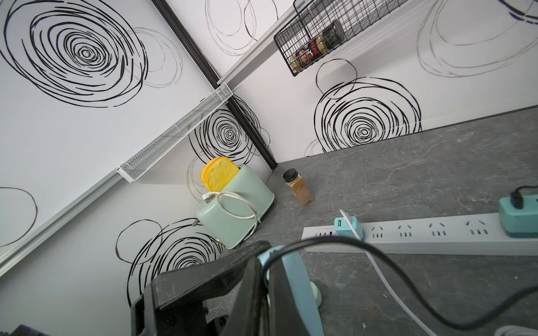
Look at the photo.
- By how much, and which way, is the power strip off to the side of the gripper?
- Right by 30.9 centimetres.
